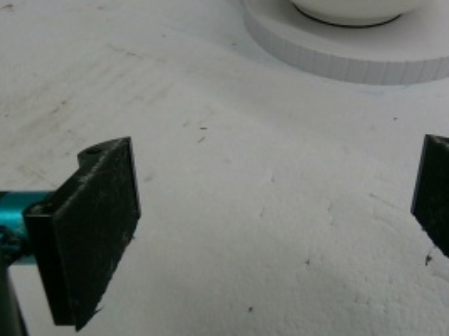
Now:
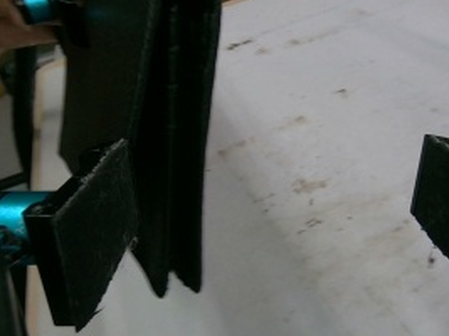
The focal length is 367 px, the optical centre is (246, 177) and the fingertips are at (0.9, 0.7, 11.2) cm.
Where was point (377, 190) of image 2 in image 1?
[38, 84]
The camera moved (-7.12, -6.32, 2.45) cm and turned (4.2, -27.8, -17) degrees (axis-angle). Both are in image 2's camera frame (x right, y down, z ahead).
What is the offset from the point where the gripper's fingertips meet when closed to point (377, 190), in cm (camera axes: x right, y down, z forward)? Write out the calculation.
In image 1: (38, 84)
Lens distortion: small
With the camera's turn undone = (38, 84) rotated by (-4.2, 27.8, 17) degrees = (261, 97)
Shift in x = 261 - 377 = -116 px
Pixels from centre = 261 - 246 = 15 px
Depth = (focal length · move right - pixels from centre · move ahead) / shift = (367 · (-7.12) - 15 · 2.45) / (-116) = (-2613.04 - 36.75) / (-116) = -2649.79 / (-116) = 22.8 cm
Right of the camera = (x - centre x) · depth / focal length = (377 - 246) · 22.8 / 367 = 8.1 cm
Down from the camera = (y - centre y) · depth / focal length = (190 - 177) · 22.8 / 367 = 0.8 cm
From the fingertips = (right, down, depth) - fingertips = (8.1, 0.8, 22.8) - (0.9, 0.7, 11.2) = (7.2, 0.1, 11.6) cm
Between the fingers? no
